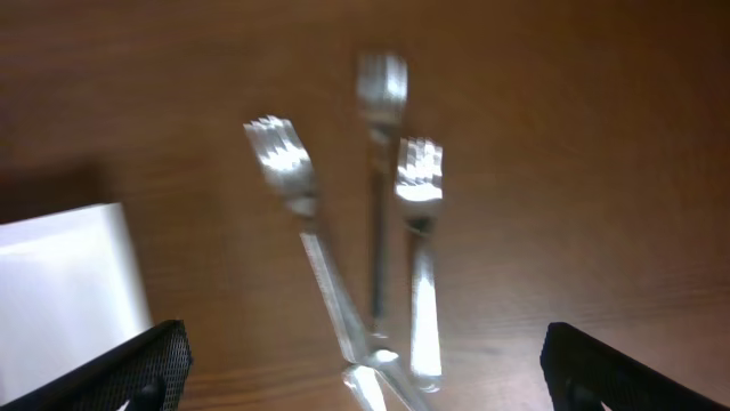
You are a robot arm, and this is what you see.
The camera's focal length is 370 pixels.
What is the depth value of the point at (289, 232)? -> 275 millimetres
How much distance separates the camera from the point at (314, 316)? -> 280 millimetres
How far away does the point at (183, 218) sit from the point where this was shot? -> 271 millimetres
Say the depth of the point at (431, 18). -> 268 millimetres
Distance of the point at (431, 18) relative to the point at (89, 115)? -> 257 millimetres
Depth estimate for the point at (191, 30), please. -> 263 millimetres
